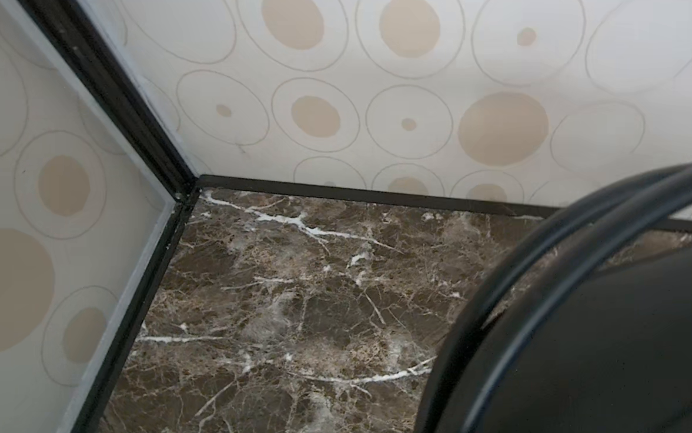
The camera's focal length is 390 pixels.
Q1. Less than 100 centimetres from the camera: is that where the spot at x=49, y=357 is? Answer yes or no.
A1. Yes

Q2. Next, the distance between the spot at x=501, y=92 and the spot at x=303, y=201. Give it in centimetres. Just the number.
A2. 28.2

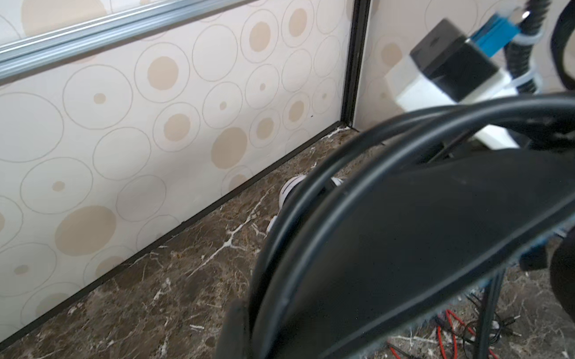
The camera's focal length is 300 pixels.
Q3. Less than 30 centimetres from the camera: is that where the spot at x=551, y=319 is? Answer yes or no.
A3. No

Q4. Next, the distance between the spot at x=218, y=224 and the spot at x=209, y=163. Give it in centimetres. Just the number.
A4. 13.3

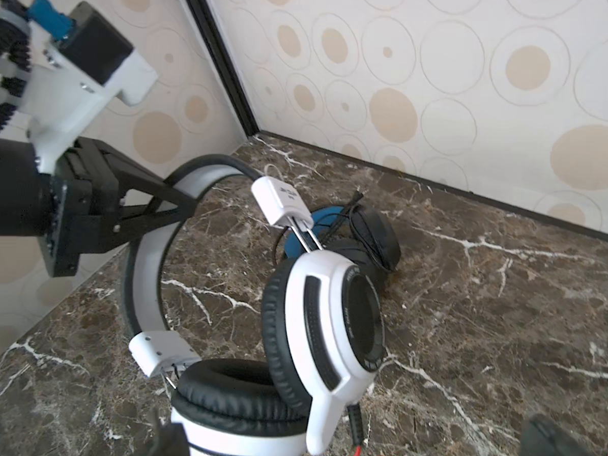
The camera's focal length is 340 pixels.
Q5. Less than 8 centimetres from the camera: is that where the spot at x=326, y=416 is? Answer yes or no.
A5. No

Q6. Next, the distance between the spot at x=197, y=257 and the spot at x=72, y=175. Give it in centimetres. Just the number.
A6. 46.7

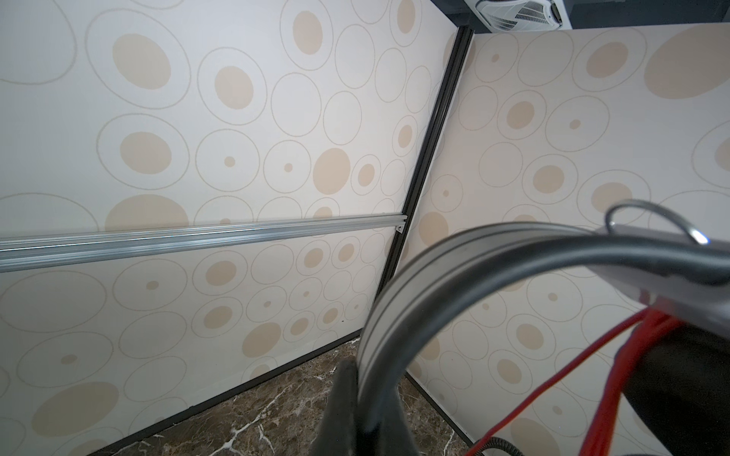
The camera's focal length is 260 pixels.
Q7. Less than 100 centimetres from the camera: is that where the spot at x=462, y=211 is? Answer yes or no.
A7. Yes

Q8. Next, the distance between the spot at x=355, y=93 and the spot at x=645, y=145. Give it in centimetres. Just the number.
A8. 55.2

